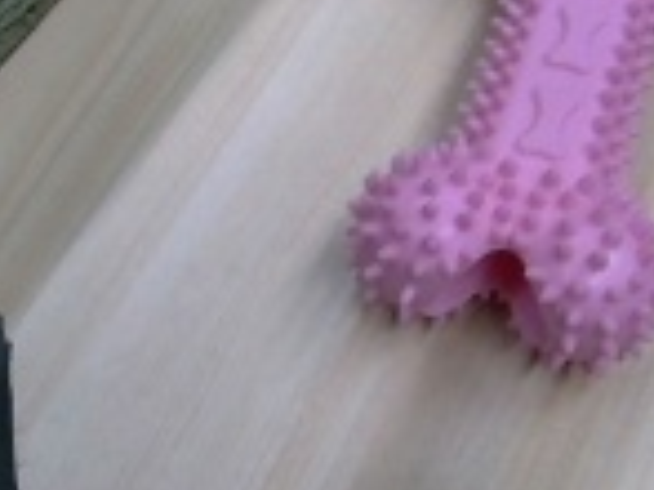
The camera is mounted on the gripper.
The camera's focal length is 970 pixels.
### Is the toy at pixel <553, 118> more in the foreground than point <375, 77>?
yes

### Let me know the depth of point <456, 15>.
22.8 cm

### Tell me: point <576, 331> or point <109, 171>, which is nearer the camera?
point <576, 331>

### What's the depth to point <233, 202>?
20.5 cm

